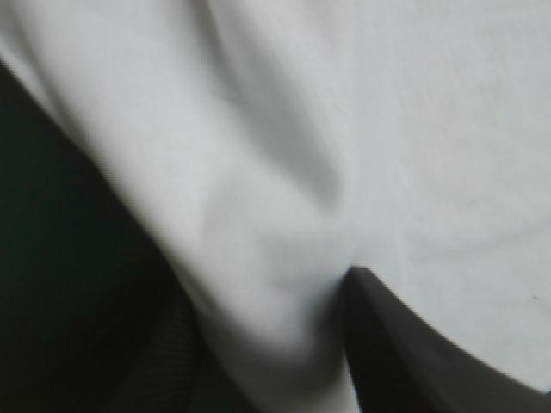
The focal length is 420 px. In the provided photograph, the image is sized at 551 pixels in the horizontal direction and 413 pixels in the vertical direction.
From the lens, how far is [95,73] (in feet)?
0.31

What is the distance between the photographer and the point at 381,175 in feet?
0.44

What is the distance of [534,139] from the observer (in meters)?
0.16

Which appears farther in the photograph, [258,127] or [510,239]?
[510,239]

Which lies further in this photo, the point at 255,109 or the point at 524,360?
the point at 524,360

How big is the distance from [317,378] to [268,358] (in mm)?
16

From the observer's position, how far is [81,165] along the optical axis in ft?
0.33

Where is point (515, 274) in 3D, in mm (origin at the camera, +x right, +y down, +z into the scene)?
(92, 34, 163)

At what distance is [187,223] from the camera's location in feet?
0.33

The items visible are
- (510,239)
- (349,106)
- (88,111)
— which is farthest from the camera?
(510,239)

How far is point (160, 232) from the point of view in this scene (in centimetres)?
9.9

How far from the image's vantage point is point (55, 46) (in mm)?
93

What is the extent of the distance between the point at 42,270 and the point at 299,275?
6.2 centimetres

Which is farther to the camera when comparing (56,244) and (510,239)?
(510,239)

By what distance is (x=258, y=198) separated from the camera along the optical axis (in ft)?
0.36

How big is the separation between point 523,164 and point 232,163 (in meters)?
0.12

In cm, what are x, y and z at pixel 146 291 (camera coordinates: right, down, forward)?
(-3.2, 2.7, 10.8)

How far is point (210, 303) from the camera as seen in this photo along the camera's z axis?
0.339ft

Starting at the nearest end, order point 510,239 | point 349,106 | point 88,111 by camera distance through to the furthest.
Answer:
point 88,111 → point 349,106 → point 510,239

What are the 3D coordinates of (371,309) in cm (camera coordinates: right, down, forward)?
(2.2, 2.7, 9.3)

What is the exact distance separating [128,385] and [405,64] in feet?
0.39
